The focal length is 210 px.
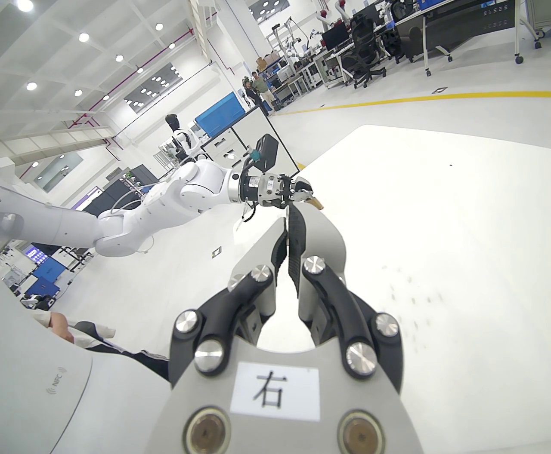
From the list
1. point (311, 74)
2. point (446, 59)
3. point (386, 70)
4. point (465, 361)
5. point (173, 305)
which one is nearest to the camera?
point (465, 361)

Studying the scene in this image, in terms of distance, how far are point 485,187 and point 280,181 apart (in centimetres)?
35.1

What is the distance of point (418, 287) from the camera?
0.853 ft

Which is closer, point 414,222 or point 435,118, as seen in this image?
point 414,222

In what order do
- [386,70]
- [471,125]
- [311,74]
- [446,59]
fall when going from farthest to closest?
1. [311,74]
2. [386,70]
3. [446,59]
4. [471,125]

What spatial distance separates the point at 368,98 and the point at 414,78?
0.627m

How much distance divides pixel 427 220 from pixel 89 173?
772.2cm

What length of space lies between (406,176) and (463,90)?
2.215 metres

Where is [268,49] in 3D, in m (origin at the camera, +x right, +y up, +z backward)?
(-0.269, 4.267, -5.059)

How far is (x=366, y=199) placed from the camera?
1.430 feet

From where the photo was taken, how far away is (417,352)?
0.214 m

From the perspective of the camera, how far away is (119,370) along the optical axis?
0.314 m

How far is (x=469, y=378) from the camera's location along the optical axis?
0.174 m

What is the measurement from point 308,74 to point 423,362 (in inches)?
255.56

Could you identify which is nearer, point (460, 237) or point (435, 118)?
point (460, 237)

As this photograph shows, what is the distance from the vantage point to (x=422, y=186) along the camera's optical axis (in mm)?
371

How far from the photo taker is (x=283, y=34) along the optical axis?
5.370 m

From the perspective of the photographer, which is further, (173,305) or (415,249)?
(173,305)

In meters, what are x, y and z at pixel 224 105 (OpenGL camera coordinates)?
(-0.557, 1.139, -2.061)

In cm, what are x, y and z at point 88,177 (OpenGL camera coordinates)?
(-543.8, 111.2, -546.3)

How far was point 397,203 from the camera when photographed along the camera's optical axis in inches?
14.87

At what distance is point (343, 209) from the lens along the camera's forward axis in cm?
45.7

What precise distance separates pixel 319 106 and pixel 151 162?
4980 millimetres
